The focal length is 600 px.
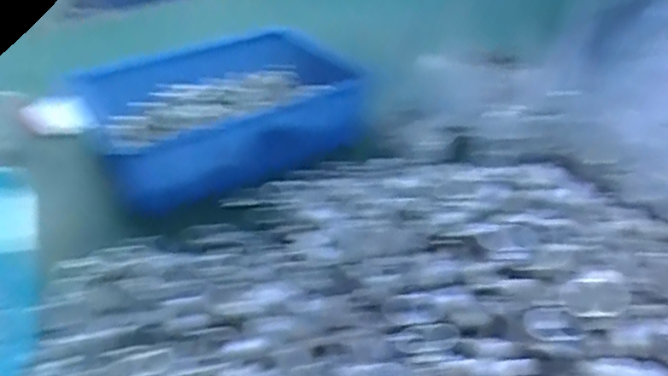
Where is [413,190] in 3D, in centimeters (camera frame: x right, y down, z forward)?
(7.0, 0.2, 52.5)

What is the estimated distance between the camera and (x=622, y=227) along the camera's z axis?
460mm

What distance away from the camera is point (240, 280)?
461 mm

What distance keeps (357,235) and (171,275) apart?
0.500 feet

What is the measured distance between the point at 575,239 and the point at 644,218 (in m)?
0.080

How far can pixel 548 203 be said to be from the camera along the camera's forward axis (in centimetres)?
46.5

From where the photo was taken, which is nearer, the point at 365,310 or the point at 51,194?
the point at 365,310

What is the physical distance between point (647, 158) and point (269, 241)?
32.4 cm

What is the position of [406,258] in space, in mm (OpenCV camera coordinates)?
(56, 55, 464)

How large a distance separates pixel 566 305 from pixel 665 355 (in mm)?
69

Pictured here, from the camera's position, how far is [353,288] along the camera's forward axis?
1.475 ft

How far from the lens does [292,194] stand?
580 mm

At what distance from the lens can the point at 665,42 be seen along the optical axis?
0.514m

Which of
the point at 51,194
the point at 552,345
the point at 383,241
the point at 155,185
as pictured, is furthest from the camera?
the point at 51,194

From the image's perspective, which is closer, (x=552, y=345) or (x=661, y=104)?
(x=552, y=345)

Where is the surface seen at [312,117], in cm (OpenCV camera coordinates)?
(-2.3, -7.5, 63.4)

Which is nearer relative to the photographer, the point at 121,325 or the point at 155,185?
the point at 121,325

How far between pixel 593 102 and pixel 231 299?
1.499 feet

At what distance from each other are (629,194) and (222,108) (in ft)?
1.432

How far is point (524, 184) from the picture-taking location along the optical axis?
475mm

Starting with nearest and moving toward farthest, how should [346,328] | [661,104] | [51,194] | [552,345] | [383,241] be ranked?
[552,345] → [346,328] → [383,241] → [661,104] → [51,194]

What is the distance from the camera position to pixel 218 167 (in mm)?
627

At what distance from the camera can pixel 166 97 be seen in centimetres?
70.7
